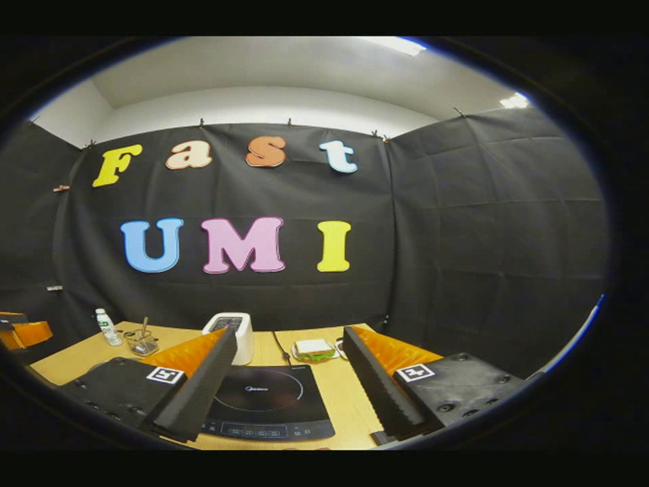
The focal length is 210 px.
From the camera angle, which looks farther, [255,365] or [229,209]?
[229,209]

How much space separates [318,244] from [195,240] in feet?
1.779

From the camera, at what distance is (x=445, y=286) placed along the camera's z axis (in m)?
0.781

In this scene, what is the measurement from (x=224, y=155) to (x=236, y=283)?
68.7cm

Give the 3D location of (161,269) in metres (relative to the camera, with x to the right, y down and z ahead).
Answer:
(-0.722, 0.119, 0.694)

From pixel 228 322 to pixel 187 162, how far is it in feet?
2.869

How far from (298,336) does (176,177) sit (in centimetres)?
99.4

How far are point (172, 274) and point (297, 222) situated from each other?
62.8cm

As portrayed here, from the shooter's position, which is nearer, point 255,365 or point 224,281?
point 255,365

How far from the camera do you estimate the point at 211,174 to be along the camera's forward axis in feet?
2.581

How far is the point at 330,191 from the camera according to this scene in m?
0.946

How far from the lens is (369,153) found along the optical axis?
40.79 inches

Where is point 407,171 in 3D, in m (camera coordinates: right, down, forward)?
(0.458, -0.436, 0.948)

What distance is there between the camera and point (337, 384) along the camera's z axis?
1.316 ft

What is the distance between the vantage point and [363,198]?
0.994m

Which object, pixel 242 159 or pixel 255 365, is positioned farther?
pixel 242 159

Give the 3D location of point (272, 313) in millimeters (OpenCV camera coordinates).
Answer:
(-221, 345, 825)

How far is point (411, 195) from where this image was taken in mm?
944

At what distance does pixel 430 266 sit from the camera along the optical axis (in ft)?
2.828

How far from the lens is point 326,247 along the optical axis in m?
0.916

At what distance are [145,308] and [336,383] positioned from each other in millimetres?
928
